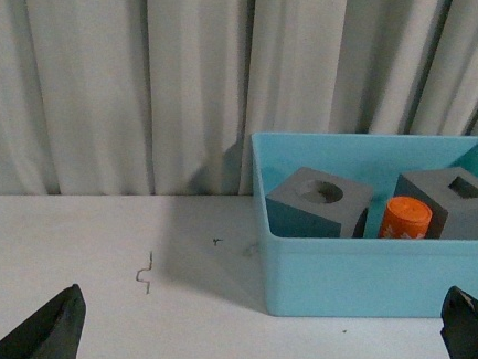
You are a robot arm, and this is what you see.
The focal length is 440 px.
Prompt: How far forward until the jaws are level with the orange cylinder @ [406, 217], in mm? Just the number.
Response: 298

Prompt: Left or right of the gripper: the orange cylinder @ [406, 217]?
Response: right

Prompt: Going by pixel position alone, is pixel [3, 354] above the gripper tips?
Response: no

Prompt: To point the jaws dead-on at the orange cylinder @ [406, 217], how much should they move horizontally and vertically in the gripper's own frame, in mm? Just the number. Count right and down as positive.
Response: [187, 169]

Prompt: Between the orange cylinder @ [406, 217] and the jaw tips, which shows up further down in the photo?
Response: the jaw tips

